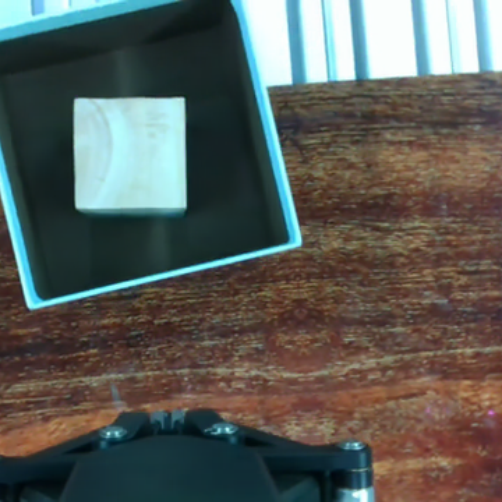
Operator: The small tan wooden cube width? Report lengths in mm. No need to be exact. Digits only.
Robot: 60
